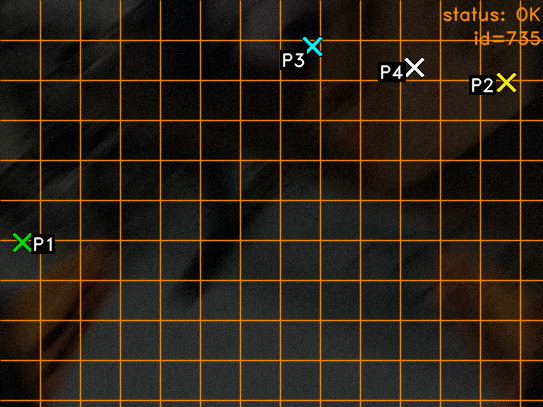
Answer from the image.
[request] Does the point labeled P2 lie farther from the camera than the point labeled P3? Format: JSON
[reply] {"answer": false}
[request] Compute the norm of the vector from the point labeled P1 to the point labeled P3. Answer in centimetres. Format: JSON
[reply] {"answer_cm": 99.1}
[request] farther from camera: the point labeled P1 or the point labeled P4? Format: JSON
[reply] {"answer": "point labeled P1"}
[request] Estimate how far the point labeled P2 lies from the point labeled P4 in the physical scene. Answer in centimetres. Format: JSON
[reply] {"answer_cm": 20.7}
